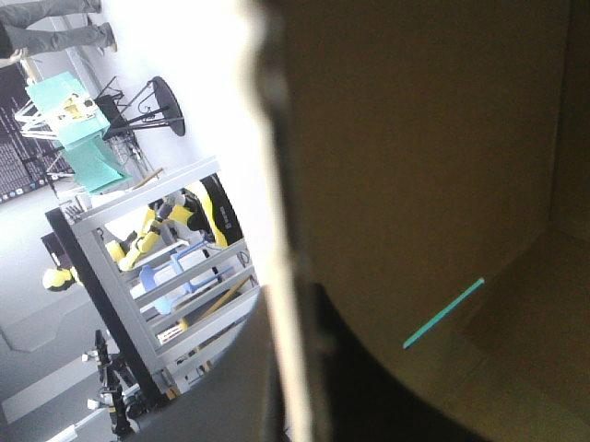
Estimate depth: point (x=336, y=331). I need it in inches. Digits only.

3.6

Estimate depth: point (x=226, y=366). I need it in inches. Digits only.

3.1

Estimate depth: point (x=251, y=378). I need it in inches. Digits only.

2.9

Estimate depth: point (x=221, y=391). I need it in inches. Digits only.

2.8

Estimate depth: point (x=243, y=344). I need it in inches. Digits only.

3.4

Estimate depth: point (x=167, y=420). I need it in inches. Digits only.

2.5

